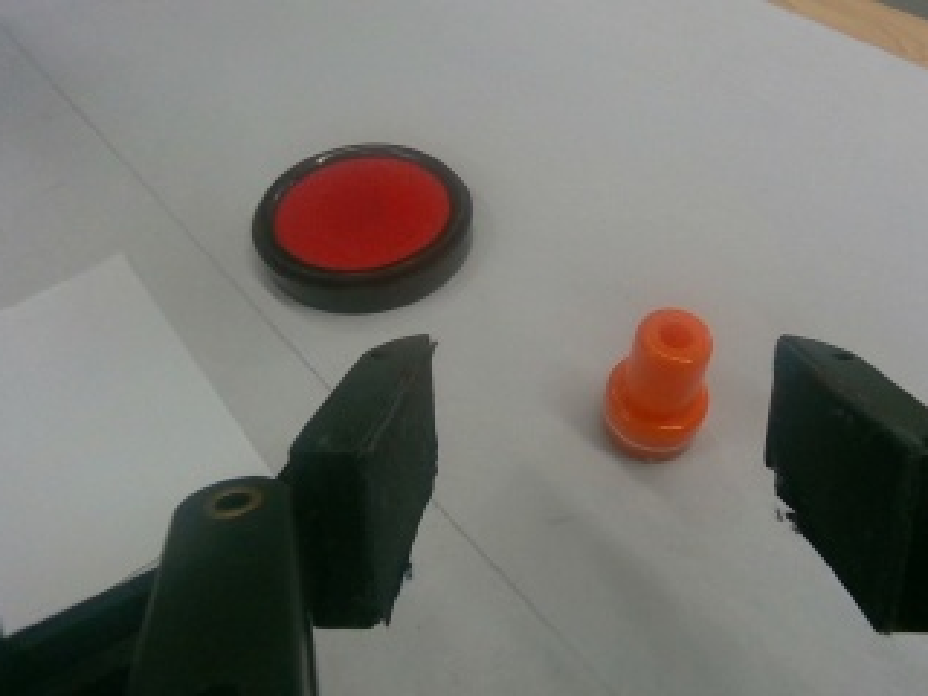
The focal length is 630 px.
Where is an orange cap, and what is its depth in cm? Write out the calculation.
Pixel: (656, 401)
Endpoints: (611, 379), (706, 388)
Size in the image = sqrt((706 - 611)**2 + (388 - 379)**2) = 95 px
Real size ~ 2.4 cm
Distance from the camera = focal length * real size / size in the image = 630 * 2.4 / 95 = 15.9 cm
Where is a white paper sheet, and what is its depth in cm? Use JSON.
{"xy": [85, 427], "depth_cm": 16.6}
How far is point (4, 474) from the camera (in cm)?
15.7
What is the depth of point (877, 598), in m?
0.076
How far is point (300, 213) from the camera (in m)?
0.201
